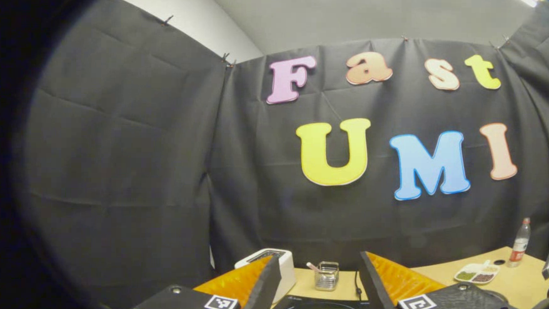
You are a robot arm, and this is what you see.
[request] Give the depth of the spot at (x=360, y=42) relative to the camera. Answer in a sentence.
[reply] The spot at (x=360, y=42) has a depth from the camera of 104.0 cm.
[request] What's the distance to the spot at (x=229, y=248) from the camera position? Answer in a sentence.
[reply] Relative to the camera, the spot at (x=229, y=248) sits at a depth of 101.1 cm.
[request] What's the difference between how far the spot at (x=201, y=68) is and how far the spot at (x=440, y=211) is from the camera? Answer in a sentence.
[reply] Along the optical axis, the spot at (x=201, y=68) is offset behind the spot at (x=440, y=211) by 63.8 cm.
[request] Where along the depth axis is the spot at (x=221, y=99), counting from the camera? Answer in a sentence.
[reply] The camera is separated from the spot at (x=221, y=99) by 131.7 cm.
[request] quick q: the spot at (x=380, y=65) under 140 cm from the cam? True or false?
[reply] true
